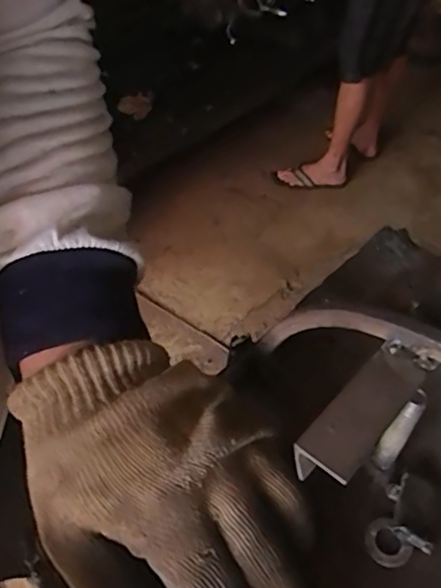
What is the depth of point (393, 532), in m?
0.277
